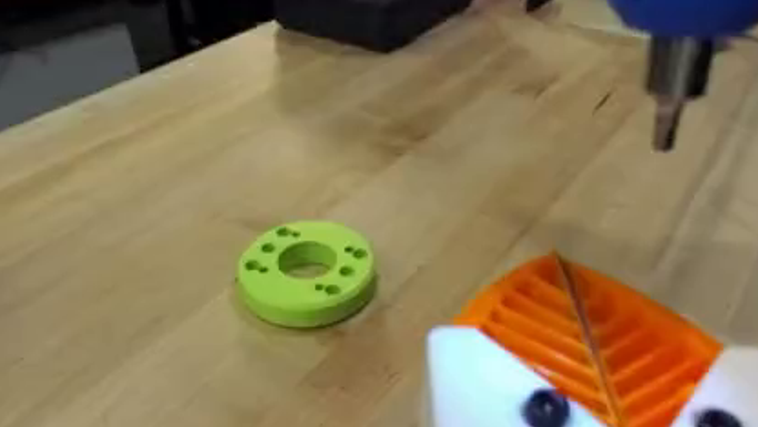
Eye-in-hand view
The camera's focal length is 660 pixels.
[request] Determine whether the lime-green disc is wider than 50 millimeters. Return a boolean.
[reply] true
